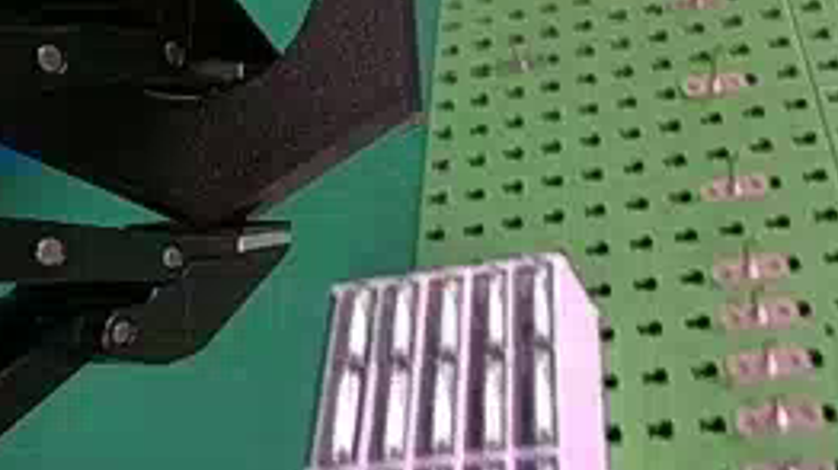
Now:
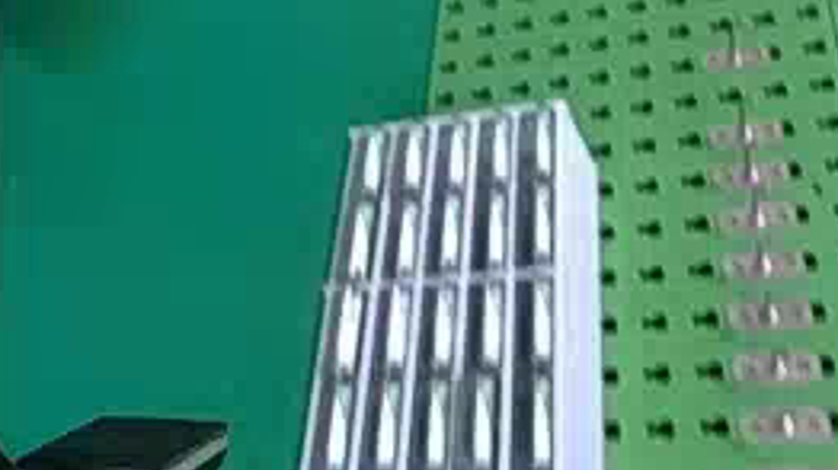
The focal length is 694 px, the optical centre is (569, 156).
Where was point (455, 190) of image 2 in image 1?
[448, 355]
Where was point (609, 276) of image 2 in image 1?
[614, 432]
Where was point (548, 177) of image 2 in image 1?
[547, 340]
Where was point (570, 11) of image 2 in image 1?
[563, 139]
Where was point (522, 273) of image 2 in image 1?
[523, 453]
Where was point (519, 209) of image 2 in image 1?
[517, 376]
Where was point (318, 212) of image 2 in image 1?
[299, 386]
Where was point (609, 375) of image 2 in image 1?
out of view
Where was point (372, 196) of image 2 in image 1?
[358, 364]
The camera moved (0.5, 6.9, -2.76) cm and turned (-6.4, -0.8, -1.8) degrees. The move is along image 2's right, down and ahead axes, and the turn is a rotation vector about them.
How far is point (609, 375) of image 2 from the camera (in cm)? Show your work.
Same point in image 1: out of view, so can't triangulate
Estimated depth ≈ 67.7 cm
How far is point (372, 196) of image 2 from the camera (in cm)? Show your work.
Same point in image 1: (358, 364)
Lens distortion: small
With the camera's turn undone = (358, 364) rotated by (6.4, 0.8, 1.8) degrees = (369, 275)
Parallax in y = 275 - 196 = 79 px
Pixels from centre = 275 - 156 = 119 px
Depth = (focal length * move down - pixels from centre * move ahead) / parallax = (694 * 6.9 - 119 * (-2.76)) / 79 = (4788.6 - (-328.44)) / 79 = 5117.04 / 79 = 64.8 cm
